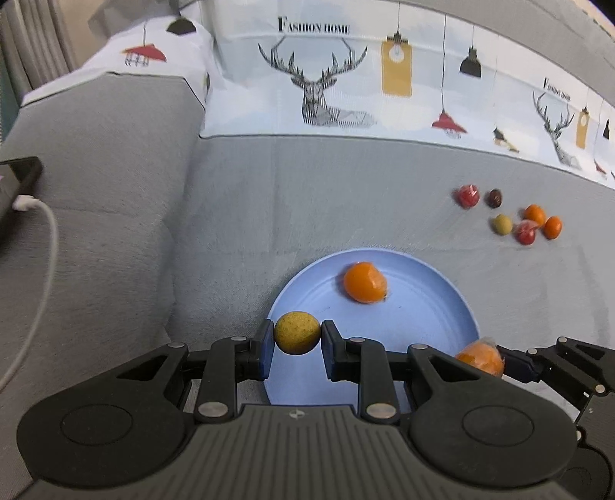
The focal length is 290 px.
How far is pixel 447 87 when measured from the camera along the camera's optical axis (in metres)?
0.437

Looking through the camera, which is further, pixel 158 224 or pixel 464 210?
pixel 464 210

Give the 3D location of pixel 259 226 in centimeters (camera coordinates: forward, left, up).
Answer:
(31.2, 4.5, 3.4)

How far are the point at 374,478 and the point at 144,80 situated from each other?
1.216 feet

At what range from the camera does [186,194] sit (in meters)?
0.332

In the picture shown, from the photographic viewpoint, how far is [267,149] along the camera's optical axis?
0.383 metres

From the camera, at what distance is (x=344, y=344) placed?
0.110 meters

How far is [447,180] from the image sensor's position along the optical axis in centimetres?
37.1

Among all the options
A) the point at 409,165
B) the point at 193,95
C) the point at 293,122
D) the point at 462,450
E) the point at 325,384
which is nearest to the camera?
the point at 462,450

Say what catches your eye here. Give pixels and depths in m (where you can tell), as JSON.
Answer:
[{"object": "light blue plate", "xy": [431, 308], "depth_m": 0.258}, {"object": "white cable", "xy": [26, 203]}, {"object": "yellow-green round fruit", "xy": [297, 332], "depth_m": 0.134}, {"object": "printed deer cushion cover", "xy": [327, 77], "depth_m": 0.437}, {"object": "wrapped orange", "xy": [481, 358], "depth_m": 0.148}]

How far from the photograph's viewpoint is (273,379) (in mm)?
207

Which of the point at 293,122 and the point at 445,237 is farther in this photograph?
the point at 293,122

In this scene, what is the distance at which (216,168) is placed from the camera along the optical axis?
0.358m

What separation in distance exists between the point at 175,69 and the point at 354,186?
28.5cm

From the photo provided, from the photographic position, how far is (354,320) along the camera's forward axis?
0.253m

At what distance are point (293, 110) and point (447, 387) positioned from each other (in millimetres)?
472

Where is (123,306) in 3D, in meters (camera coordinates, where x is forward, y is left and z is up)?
(0.158, 0.115, -0.032)

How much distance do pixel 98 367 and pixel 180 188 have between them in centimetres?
17.0
